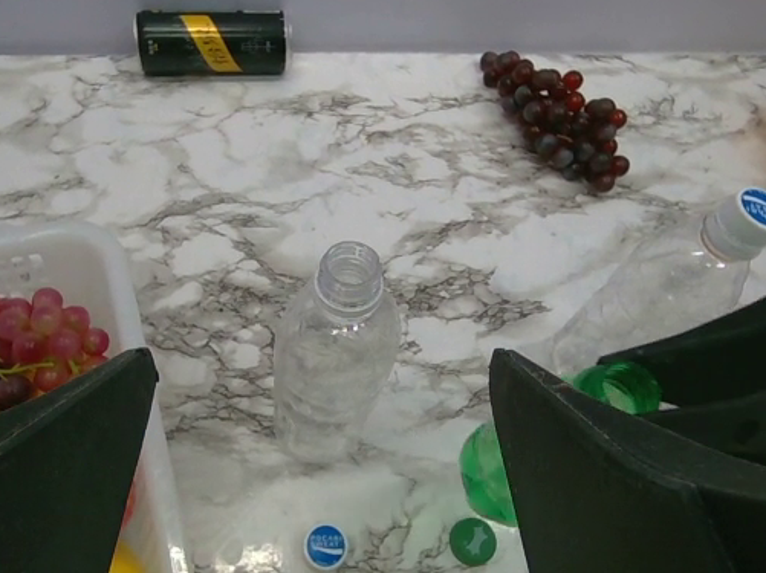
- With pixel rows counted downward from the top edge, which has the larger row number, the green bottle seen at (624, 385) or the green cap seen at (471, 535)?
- The green cap.
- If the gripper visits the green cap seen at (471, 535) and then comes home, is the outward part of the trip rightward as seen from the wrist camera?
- Yes.
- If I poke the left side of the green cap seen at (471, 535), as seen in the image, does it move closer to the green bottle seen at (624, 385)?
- Yes.
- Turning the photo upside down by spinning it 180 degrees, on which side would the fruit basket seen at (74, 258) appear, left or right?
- Right.
